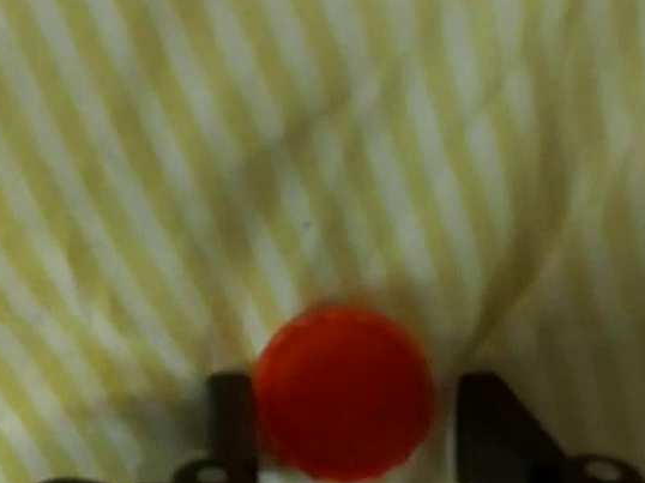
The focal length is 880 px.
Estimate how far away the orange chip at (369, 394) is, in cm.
15.1
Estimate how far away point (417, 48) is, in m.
0.14
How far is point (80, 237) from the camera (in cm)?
14.2
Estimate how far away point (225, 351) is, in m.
0.15
